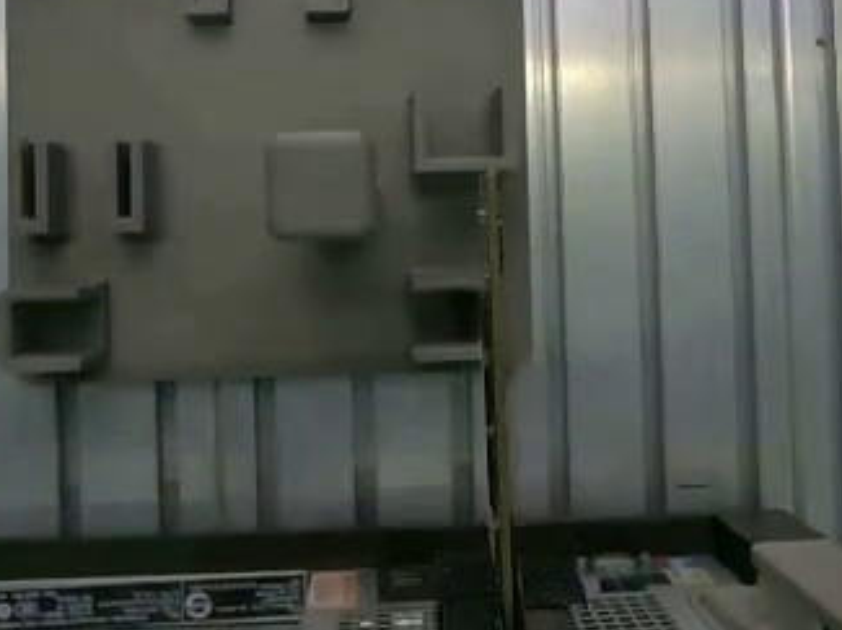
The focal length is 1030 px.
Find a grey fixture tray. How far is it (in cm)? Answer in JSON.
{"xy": [268, 32], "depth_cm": 41.1}
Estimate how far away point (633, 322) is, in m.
0.42
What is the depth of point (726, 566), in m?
0.38
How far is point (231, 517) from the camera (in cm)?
41.1
